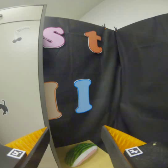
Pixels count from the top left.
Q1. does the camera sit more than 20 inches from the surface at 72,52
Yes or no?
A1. yes

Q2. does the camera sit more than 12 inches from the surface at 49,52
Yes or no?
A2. yes

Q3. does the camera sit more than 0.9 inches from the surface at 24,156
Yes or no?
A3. yes

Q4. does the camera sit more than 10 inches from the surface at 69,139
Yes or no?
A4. yes

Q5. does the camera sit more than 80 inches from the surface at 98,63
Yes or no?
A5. no

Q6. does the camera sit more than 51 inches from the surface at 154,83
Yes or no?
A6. no

